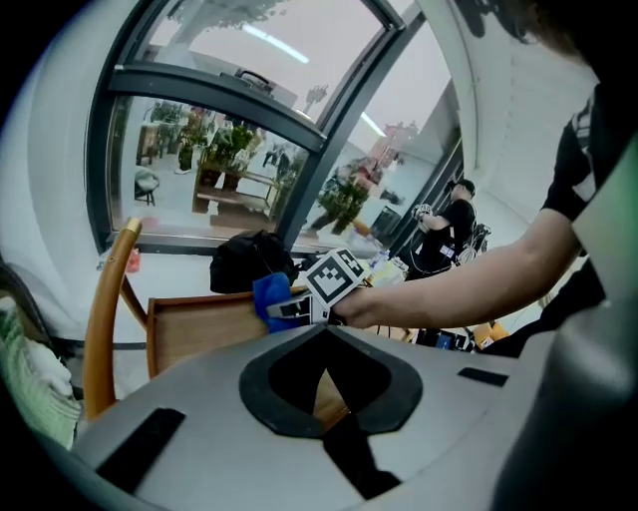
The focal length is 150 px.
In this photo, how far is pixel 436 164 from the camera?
1.444 m

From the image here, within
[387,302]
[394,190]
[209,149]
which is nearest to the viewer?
[387,302]

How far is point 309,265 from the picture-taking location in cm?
94.4

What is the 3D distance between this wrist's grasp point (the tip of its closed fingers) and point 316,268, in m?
0.119

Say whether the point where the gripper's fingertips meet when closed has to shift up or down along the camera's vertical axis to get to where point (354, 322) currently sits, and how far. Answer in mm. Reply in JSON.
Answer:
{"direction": "down", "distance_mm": 54}

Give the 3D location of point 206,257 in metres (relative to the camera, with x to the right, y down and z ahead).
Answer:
(-0.554, 0.020, 0.619)

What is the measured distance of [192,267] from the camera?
21.39 inches

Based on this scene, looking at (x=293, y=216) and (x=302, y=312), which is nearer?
(x=302, y=312)

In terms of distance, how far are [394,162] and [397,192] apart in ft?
1.241

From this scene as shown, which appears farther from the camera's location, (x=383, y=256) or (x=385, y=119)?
(x=383, y=256)

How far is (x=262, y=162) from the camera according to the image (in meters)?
0.596

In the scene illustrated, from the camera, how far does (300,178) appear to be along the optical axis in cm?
69.2

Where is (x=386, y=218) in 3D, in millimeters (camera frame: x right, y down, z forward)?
(720, -404, 1601)

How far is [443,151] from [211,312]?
244.9 centimetres

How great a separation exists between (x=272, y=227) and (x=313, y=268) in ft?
2.355

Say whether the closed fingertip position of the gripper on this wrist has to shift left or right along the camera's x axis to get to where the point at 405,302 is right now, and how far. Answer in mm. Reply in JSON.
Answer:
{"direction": "right", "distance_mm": 100}

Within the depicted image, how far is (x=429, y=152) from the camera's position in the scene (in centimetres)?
122.5

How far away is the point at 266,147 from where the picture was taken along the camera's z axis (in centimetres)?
55.6

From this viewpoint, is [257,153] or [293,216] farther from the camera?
[293,216]

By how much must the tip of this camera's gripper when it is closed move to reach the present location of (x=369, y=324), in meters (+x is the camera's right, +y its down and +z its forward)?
(0.063, 0.054, 0.100)

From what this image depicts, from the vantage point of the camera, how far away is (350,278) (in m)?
0.209

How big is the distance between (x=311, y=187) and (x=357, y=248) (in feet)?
3.525

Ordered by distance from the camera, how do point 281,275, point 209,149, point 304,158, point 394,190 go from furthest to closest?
point 394,190
point 304,158
point 209,149
point 281,275

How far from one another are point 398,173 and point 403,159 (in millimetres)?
135

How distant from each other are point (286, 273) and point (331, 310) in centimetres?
60.0

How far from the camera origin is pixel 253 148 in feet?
1.755

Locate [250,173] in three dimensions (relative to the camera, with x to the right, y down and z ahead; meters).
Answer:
(-0.329, -0.371, 0.607)
